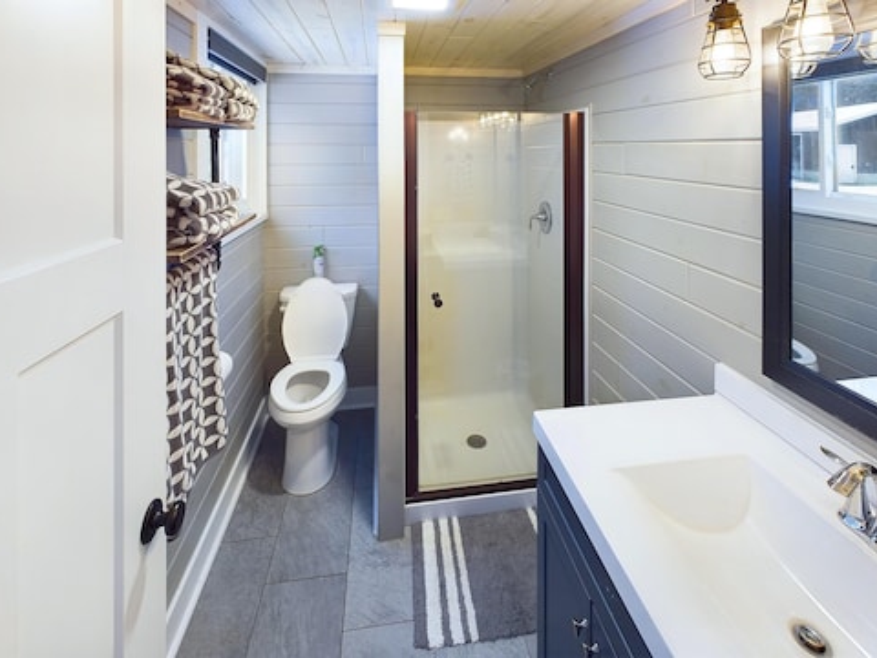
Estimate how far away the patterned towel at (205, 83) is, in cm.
145.4
